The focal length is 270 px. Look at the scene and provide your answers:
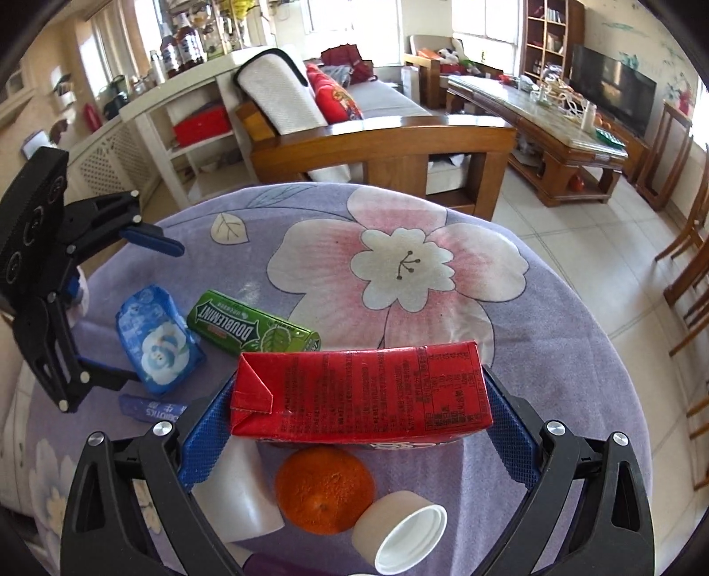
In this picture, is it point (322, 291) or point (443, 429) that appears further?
point (322, 291)

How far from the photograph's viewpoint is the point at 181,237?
0.203 m

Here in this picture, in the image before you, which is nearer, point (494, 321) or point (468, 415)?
point (468, 415)

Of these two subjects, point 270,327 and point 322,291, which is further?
point 322,291

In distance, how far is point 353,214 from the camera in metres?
0.191

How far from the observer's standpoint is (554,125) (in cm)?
101.9

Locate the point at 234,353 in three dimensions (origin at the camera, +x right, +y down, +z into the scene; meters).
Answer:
(-0.062, 0.029, 0.130)

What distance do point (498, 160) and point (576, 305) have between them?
0.855m

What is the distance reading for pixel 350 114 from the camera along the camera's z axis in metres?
0.807

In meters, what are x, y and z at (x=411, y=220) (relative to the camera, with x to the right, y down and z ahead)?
(0.039, -0.052, 0.181)

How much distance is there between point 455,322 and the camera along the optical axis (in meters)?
0.138

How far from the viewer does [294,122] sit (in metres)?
0.670

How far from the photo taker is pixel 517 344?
12.5cm

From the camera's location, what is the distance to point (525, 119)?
3.644 ft

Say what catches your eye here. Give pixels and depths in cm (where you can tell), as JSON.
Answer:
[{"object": "red carton", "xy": [359, 399], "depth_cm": 7.7}, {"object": "white cap", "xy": [399, 536]}, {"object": "wooden sofa", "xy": [377, 138], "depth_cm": 67.0}, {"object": "blue bag", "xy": [155, 341], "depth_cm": 13.3}, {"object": "white cup", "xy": [235, 496]}]

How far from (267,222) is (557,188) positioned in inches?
63.67

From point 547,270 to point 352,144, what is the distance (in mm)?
675

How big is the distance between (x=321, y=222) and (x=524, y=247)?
14.8 cm
